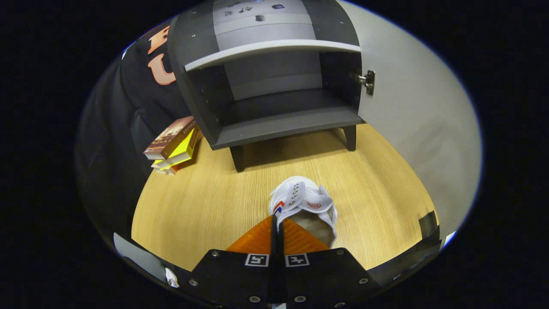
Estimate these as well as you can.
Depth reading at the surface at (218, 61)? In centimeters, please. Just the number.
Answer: 18
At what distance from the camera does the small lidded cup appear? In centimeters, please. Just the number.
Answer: small lidded cup not visible
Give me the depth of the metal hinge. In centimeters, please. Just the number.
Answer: 19
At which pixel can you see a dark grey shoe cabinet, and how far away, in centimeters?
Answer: (274, 122), 30cm
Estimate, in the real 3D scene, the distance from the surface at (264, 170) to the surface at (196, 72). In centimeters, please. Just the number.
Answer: 32
